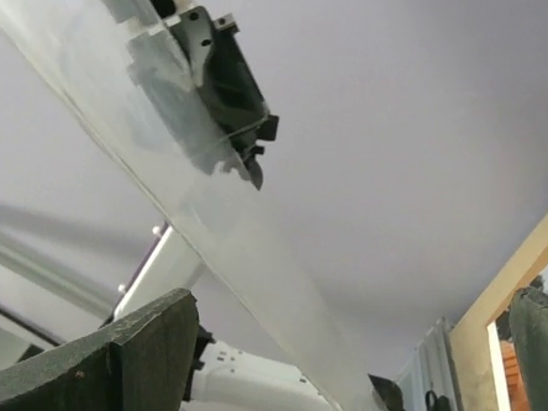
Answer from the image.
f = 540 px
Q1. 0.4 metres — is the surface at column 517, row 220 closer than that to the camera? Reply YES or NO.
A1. NO

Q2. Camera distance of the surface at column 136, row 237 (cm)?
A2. 97.0 centimetres

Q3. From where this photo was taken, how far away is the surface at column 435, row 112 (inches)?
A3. 31.8 inches

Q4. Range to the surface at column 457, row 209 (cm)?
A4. 84.6 centimetres

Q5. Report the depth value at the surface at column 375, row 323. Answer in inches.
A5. 37.2 inches

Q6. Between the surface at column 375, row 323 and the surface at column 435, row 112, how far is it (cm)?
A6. 38.8 centimetres

